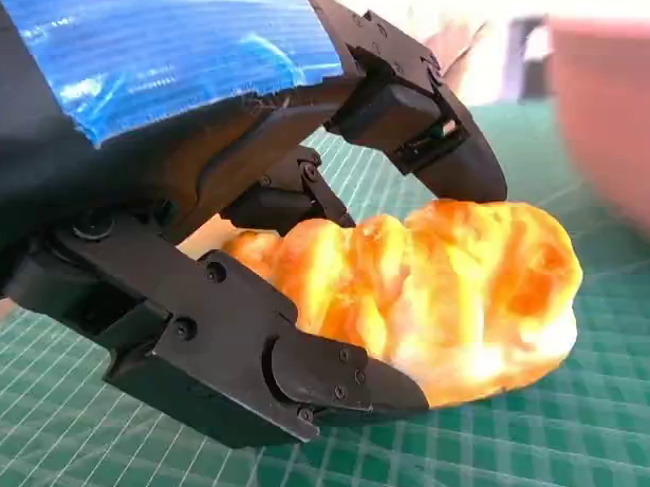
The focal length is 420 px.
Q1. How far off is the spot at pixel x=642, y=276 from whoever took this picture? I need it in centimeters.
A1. 17.6cm

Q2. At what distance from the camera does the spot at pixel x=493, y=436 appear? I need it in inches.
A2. 4.9in

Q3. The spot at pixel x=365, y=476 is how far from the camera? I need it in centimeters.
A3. 11.9cm

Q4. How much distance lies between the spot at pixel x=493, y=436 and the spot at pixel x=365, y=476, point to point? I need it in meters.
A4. 0.041m

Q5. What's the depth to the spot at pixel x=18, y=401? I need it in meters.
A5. 0.152m

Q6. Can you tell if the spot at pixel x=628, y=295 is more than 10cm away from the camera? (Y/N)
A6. Y

